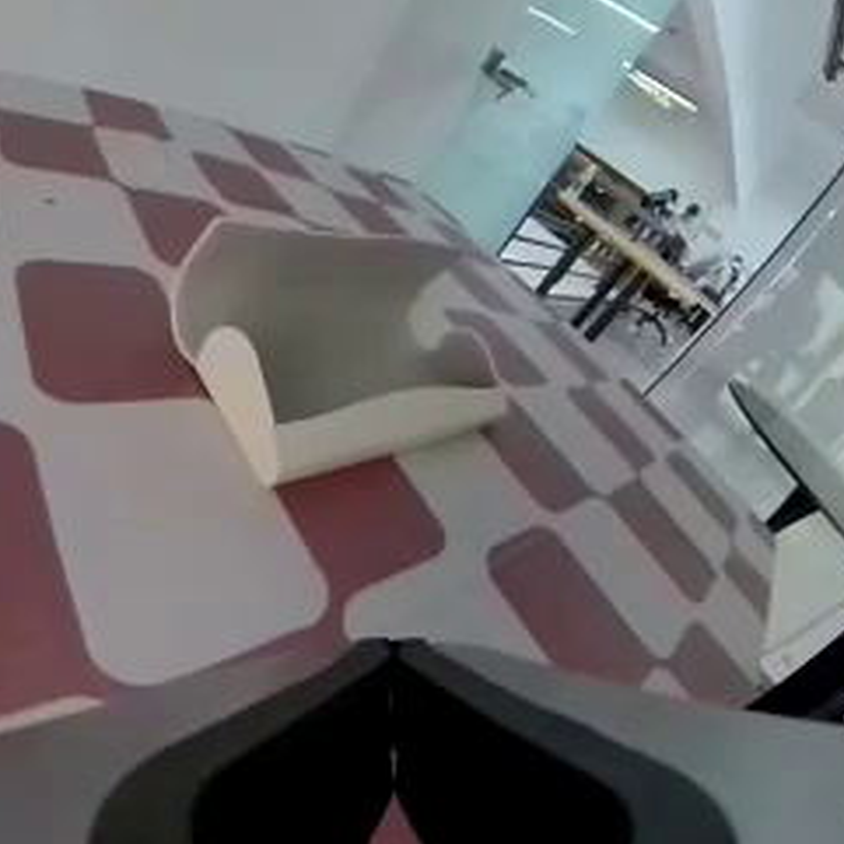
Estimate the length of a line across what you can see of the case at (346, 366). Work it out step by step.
Physical size ≈ 10.1 cm
Edge pixels: (309, 231), (372, 460)
Size in the image = sqrt((372 - 309)^2 + (460 - 231)^2) = 238 px
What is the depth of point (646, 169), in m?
3.704
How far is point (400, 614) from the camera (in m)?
0.166
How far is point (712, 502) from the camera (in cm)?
40.0
